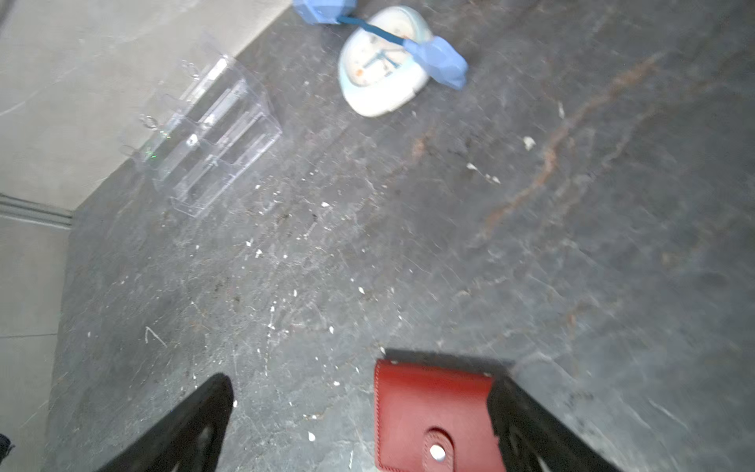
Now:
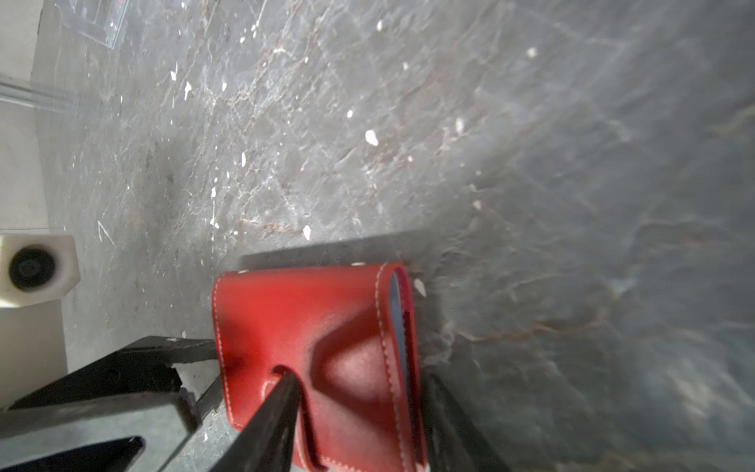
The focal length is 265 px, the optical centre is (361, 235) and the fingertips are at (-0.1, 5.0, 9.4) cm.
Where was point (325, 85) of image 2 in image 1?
[341, 267]
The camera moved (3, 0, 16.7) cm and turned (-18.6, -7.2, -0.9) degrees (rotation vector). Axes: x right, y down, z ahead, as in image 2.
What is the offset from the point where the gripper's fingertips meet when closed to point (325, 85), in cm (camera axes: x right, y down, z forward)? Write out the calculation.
Match in image 1: (341, 267)
Lens distortion: small, but non-square pixels can throw off triangulation
Estimated depth ≈ 11.6 cm
Right of the camera ≈ -1.6 cm
Down from the camera ≈ -6.1 cm
Offset = (right, down, depth) − fingertips = (-1.6, -6.1, 11.6) − (-0.1, 5.0, 9.4) = (-1.5, -11.1, 2.2) cm
Between the fingers? no
